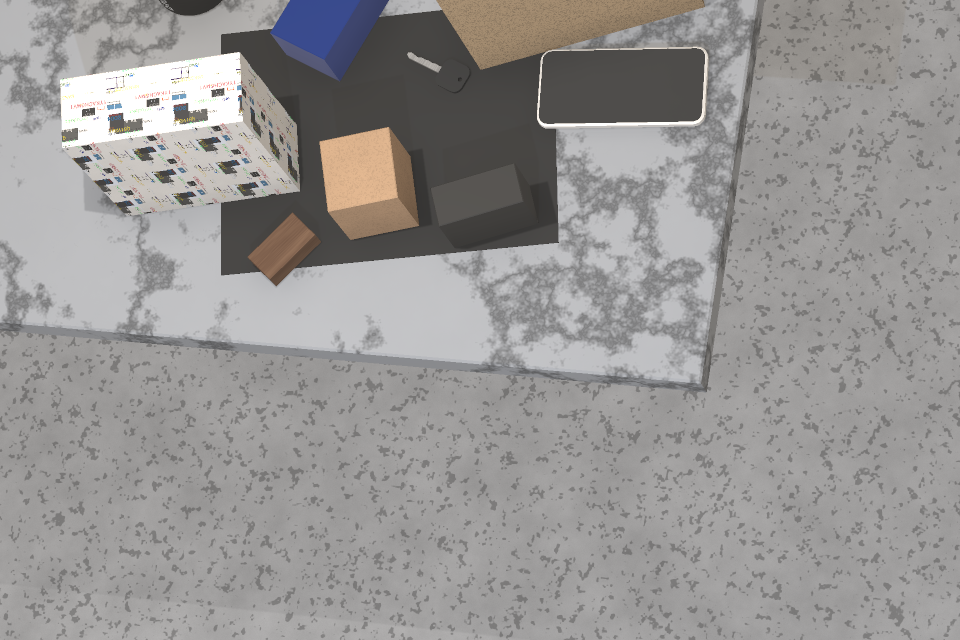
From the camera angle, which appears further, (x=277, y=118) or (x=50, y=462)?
(x=50, y=462)

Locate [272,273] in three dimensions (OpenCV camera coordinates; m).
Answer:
(-0.176, -0.039, 3.497)

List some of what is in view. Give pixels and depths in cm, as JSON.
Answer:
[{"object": "phone", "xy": [623, 87], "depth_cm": 348.8}, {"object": "block", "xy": [284, 249], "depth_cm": 350.2}]

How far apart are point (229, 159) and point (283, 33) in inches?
5.46

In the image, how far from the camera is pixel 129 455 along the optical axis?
426.9cm

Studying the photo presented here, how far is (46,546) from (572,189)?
1003 millimetres

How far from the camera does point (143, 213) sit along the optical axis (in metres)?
3.56

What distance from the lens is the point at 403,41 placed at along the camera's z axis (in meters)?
3.56

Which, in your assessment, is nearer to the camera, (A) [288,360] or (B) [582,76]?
(B) [582,76]

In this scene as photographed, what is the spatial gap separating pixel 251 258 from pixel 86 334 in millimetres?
169

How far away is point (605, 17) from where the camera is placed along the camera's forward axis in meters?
3.48

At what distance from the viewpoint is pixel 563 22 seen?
3475 mm

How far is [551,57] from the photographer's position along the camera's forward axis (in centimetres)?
351.2

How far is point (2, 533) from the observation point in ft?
14.03

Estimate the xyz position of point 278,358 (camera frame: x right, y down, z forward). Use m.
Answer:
(-0.209, 0.040, 4.264)

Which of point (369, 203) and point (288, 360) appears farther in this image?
point (288, 360)

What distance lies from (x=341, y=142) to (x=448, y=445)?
2.578 feet

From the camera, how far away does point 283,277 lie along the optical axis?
351.3 cm
